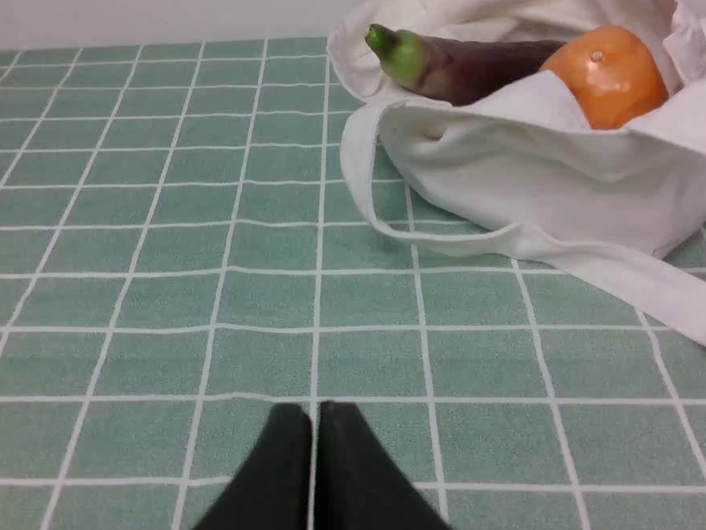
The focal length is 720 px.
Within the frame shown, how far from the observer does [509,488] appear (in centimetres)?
26.1

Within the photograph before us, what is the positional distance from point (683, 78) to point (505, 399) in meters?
0.151

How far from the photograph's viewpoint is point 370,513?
0.081 m

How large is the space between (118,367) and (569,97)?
0.216 metres

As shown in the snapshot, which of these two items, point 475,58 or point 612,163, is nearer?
point 612,163

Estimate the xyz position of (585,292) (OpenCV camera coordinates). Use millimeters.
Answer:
(104, 12, 335)

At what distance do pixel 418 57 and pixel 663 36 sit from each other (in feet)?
0.361

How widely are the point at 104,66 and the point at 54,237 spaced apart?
0.642 feet

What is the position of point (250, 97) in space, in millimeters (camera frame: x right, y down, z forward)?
(-68, -111, 475)

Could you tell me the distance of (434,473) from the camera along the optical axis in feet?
0.870

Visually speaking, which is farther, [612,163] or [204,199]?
[204,199]

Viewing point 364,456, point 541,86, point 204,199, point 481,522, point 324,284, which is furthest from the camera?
point 204,199

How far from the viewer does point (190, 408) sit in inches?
11.24

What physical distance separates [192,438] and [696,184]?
0.244 m

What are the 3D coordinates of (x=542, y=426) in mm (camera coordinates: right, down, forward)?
(72, 62, 281)

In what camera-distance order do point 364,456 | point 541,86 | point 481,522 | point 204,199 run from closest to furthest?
1. point 364,456
2. point 481,522
3. point 541,86
4. point 204,199

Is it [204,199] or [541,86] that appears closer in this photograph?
[541,86]

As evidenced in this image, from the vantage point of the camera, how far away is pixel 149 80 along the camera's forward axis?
497mm

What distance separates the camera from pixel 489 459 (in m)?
0.270

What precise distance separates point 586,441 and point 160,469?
15.9 centimetres

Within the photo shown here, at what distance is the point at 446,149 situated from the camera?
1.092 ft

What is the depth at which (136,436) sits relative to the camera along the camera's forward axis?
0.276 meters

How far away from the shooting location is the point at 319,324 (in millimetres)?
320
